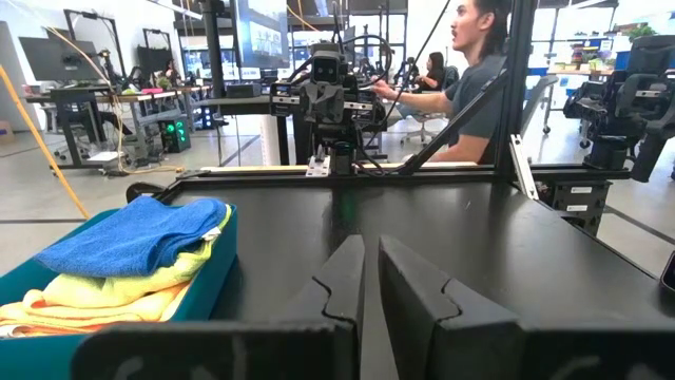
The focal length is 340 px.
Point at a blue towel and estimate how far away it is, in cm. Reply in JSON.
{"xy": [130, 244], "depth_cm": 32.3}
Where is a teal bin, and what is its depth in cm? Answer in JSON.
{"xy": [36, 358], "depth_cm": 25.2}
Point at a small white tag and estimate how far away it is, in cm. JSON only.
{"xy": [580, 206], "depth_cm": 79.2}
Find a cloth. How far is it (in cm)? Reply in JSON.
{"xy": [71, 290], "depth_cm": 30.2}
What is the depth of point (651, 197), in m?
2.790
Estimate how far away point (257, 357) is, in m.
0.036
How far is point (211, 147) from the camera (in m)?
4.813
